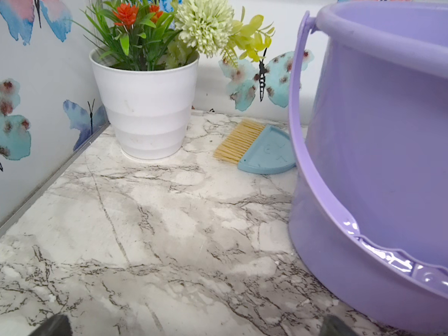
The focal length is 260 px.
The left/right displacement of the small blue brush at (256,147) relative to the tool tip is 9.2 cm right.
The side-to-side move that centers the gripper on the purple bucket at (430,160) is 10.5 cm right.
Projected onto the approach axis, the distance from the fingertips to the purple bucket at (430,160) comes to 4.1 cm.
In the gripper's forward direction, the gap from the tips to the small blue brush at (256,147) measures 27.6 cm.
